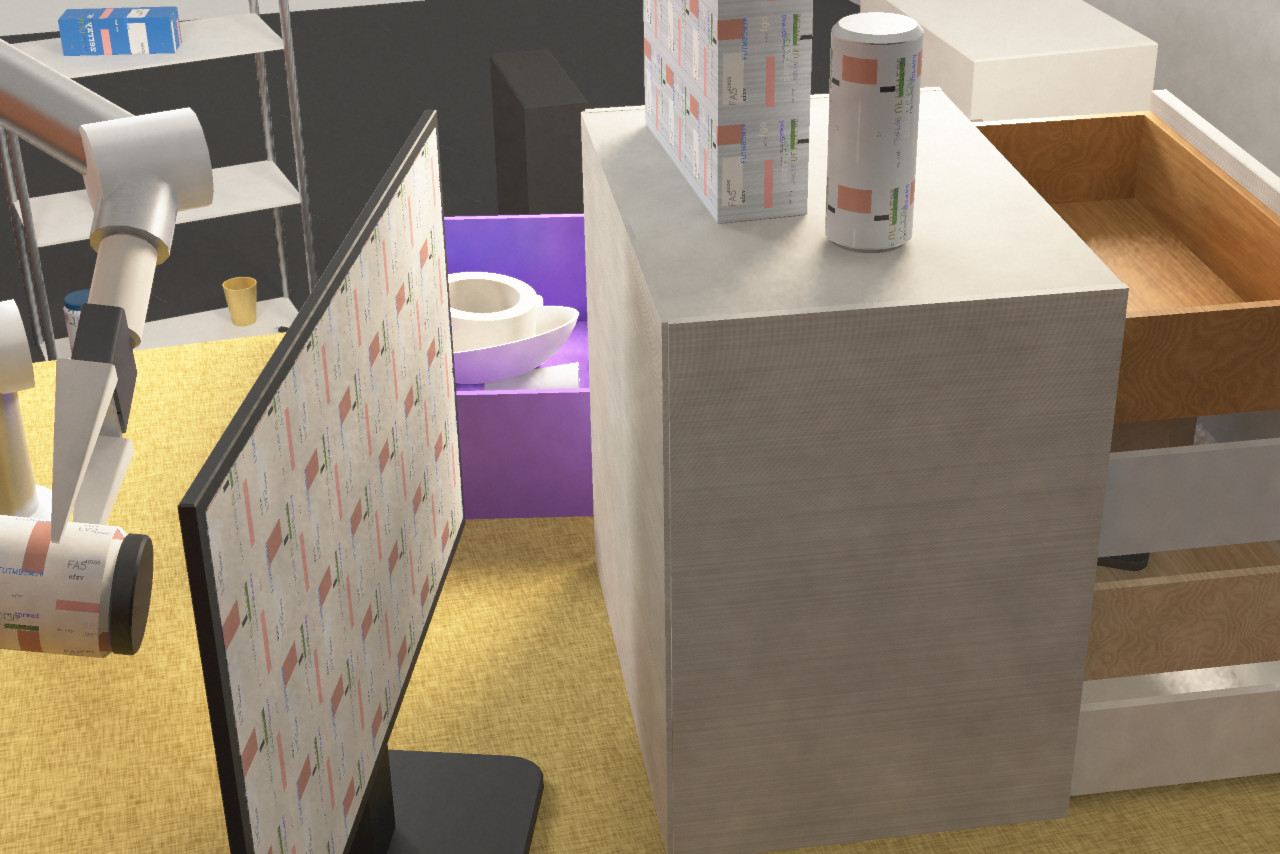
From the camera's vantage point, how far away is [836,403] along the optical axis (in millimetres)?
1081

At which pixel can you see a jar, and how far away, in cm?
[73,588], 119.4 cm

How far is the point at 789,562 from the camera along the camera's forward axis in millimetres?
1128

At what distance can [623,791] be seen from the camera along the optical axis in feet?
4.227

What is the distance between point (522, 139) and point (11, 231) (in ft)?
4.657

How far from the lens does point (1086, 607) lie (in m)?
1.177

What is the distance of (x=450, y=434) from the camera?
133.3 cm

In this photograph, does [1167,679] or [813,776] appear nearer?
[813,776]

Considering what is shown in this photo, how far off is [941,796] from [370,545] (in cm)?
41.6

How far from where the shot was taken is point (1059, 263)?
110.9 cm

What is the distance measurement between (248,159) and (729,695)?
12.804ft

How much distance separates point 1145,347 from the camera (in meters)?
1.110

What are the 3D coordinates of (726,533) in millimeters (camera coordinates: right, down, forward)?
(51, 63, 1111)

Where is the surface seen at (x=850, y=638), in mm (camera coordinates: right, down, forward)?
(130, 131, 1161)

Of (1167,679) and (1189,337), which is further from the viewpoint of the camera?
(1167,679)

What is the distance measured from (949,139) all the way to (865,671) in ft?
1.255

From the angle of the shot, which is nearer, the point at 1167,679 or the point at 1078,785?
the point at 1078,785

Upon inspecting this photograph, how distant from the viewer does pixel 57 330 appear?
392.1 cm
